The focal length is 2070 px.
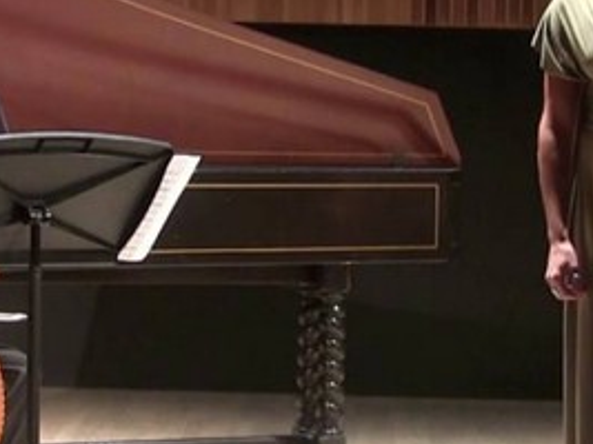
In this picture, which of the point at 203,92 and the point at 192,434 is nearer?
the point at 203,92

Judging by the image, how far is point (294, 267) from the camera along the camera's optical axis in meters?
5.29

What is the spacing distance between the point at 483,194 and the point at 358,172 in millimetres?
1996

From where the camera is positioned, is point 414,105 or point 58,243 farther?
point 414,105

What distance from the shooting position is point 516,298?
7.13 m

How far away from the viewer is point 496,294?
23.4 ft

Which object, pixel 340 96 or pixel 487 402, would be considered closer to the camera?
pixel 340 96

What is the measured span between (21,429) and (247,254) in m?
1.37

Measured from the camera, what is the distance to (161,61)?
4982 mm

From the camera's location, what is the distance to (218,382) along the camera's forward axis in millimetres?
7192

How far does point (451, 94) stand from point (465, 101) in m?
0.05

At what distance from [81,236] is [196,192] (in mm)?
1854

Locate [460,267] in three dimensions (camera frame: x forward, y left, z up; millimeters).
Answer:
(7140, -562, -155)

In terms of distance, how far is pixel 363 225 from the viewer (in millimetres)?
5173

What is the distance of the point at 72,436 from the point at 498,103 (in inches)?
78.1

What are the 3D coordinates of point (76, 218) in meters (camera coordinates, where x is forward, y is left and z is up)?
(3.08, 0.33, 0.00)

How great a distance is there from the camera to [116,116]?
4934 millimetres

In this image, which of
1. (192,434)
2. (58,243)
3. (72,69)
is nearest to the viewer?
(58,243)

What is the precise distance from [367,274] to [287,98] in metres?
2.12

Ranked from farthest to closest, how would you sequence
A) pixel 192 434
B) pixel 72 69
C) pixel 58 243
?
1. pixel 192 434
2. pixel 72 69
3. pixel 58 243

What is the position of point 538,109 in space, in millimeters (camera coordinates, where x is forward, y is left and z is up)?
(7076, -823, 382)

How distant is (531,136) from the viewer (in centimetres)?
704

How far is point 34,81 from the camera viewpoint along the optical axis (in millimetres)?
4857
